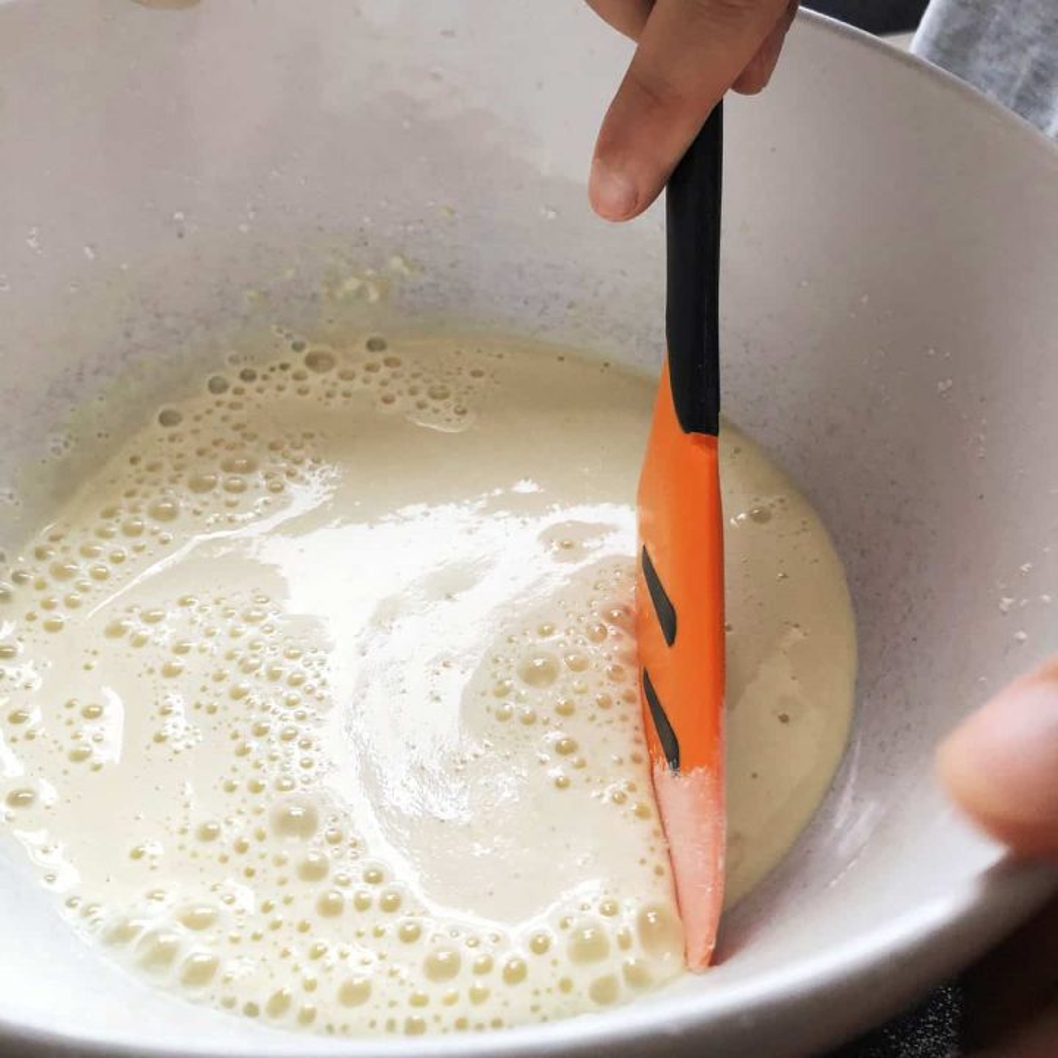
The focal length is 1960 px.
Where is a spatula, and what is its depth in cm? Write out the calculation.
Pixel: (689, 551)
Edge pixels: (689, 963), (719, 110)
Size in the image = sqrt((719 - 689)^2 + (963 - 110)^2) = 854 px
True size: about 17.0 cm
Depth = focal length * true size / size in the image = 1960 * 17.0 / 854 = 39.0 cm
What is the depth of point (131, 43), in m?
0.44
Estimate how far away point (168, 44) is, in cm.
44.5
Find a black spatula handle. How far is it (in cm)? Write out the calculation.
Pixel: (695, 279)
Edge pixels: (692, 432), (719, 103)
Size in the image = sqrt((719 - 692)^2 + (432 - 103)^2) = 330 px
True size: about 6.5 cm
Depth = focal length * true size / size in the image = 1960 * 6.5 / 330 = 38.6 cm
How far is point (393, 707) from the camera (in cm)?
41.3
